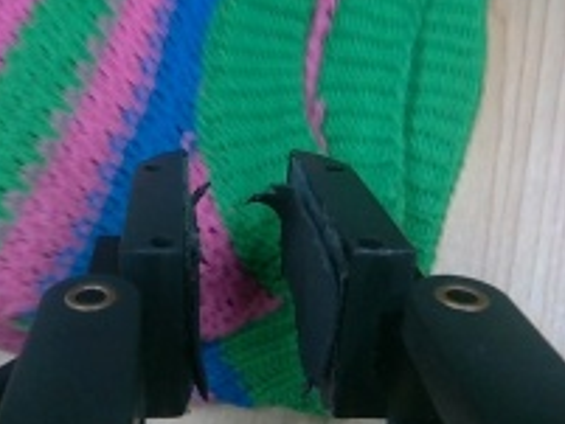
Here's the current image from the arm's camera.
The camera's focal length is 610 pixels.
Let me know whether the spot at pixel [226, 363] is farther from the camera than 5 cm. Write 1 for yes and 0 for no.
1
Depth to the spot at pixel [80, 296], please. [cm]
7.0
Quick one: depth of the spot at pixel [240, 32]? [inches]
5.5
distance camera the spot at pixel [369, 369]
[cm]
8.4
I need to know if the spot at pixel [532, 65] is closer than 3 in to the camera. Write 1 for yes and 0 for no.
0
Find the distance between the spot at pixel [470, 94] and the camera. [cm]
14.5
